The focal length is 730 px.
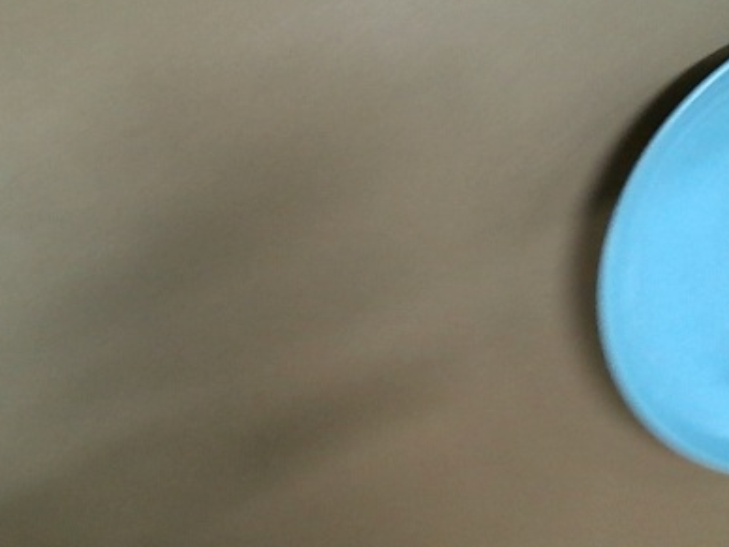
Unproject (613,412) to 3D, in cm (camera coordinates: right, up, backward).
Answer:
(11.4, -6.4, -32.5)

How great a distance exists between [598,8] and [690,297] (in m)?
0.124

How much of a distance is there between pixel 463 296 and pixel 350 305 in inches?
1.86

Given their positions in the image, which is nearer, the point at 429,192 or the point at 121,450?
the point at 429,192

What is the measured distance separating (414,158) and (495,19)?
59mm

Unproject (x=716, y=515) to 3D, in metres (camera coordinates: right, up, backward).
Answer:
(0.174, -0.120, -0.346)

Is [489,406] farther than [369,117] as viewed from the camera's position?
Yes

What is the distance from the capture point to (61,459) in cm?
32.6

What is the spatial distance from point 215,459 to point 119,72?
6.62 inches

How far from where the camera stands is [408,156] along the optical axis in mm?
285

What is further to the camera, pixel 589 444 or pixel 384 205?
pixel 589 444

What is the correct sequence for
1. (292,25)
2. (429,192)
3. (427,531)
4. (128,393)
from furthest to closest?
(427,531), (128,393), (429,192), (292,25)

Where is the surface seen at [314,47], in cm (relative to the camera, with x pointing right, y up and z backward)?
(-1.8, 8.2, -27.2)

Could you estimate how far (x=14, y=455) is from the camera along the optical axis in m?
0.325

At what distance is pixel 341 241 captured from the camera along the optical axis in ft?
0.970

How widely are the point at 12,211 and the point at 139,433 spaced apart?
10.7cm

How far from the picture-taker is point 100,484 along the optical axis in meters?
0.330

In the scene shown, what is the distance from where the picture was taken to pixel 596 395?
321 millimetres

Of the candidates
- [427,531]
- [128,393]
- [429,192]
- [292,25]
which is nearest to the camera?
[292,25]

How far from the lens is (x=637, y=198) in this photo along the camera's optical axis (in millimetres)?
275

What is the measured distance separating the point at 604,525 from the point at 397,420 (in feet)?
0.393

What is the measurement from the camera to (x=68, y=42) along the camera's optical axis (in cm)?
27.0

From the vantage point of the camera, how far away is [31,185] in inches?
11.26
